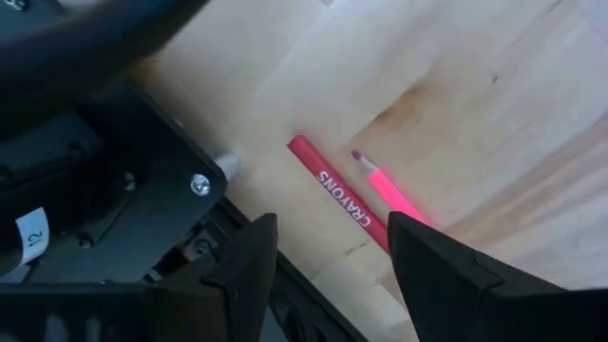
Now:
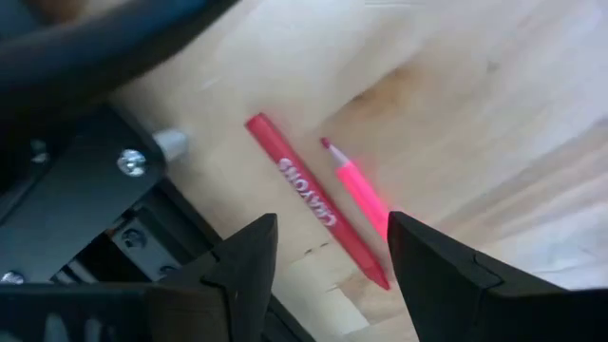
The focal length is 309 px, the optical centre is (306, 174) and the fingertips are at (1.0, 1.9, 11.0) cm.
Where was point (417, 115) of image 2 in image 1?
[433, 124]
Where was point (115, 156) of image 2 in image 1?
[188, 180]
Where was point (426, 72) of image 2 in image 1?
[437, 86]
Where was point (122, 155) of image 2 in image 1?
[192, 179]
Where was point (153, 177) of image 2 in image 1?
[215, 195]
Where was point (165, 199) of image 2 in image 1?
[225, 213]
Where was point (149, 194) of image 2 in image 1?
[213, 209]
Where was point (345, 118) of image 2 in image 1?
[371, 133]
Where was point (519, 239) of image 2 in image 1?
[536, 232]
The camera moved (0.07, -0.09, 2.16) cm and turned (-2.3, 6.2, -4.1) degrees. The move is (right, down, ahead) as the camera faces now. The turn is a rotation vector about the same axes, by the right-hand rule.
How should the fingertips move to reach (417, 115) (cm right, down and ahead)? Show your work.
Match in image 1: (433, 124)
Lens distortion: small
Corrected for the turn = (433, 124) rotated by (2.3, -6.2, 4.1) degrees = (400, 121)
Parallax in x = 400 − 417 = -17 px
Pixels from centre = 400 − 306 = 94 px
Depth = (focal length × move right − pixels from centre × move ahead) ÷ parallax = (309 × 0.07 − 94 × 2.16) ÷ (-17) = (21.63 − 203.04) ÷ (-17) = -181.41 ÷ (-17) = 10.7 cm
Right of the camera = (x − centre x) × depth ÷ focal length = (417 − 306) × 10.7 ÷ 309 = 3.8 cm
Down from the camera = (y − centre y) × depth ÷ focal length = (115 − 174) × 10.7 ÷ 309 = -2.0 cm
From the fingertips = (right, down, depth) − fingertips = (3.8, -2.0, 10.7) − (1.0, 1.9, 11.0) = (2.8, -3.9, -0.3) cm
Between the fingers? no
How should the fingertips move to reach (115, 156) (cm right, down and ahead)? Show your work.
Match in image 1: (188, 180)
Lens distortion: small
Corrected for the turn = (188, 180) rotated by (2.3, -6.2, 4.1) degrees = (148, 157)
Parallax in x = 148 − 115 = 33 px
Pixels from centre = 148 − 306 = -158 px
Depth = (focal length × move right − pixels from centre × move ahead) ÷ parallax = (309 × 0.07 − (-158) × 2.16) ÷ 33 = (21.63 − (-341.28)) ÷ 33 = 362.91 ÷ 33 = 11.0 cm
Right of the camera = (x − centre x) × depth ÷ focal length = (115 − 306) × 11.0 ÷ 309 = -6.8 cm
Down from the camera = (y − centre y) × depth ÷ focal length = (156 − 174) × 11.0 ÷ 309 = -0.6 cm
From the fingertips = (right, down, depth) − fingertips = (-6.8, -0.6, 11.0) − (1.0, 1.9, 11.0) = (-7.8, -2.5, 0.0) cm
Between the fingers? no
